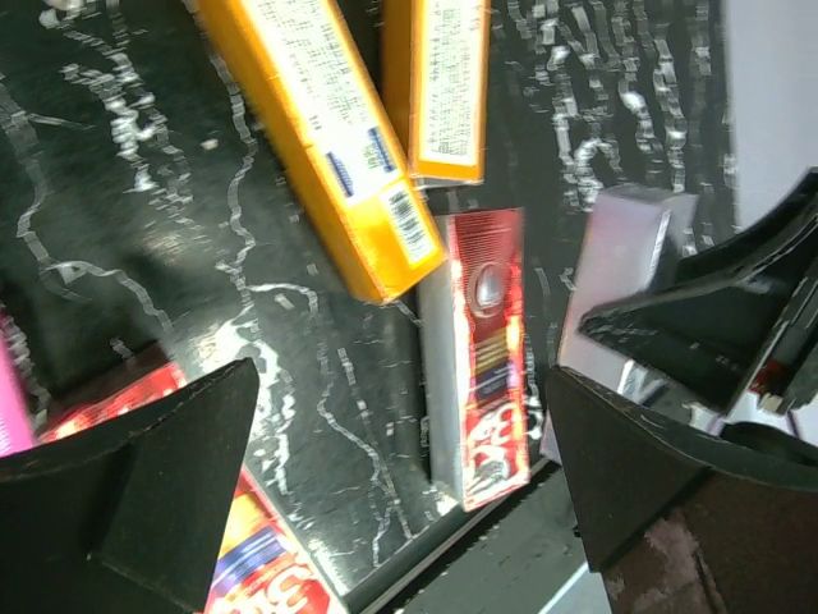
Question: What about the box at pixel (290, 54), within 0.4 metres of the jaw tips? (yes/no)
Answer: yes

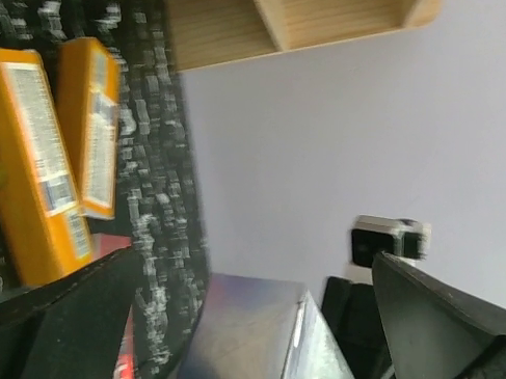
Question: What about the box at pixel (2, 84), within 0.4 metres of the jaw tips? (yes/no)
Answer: yes

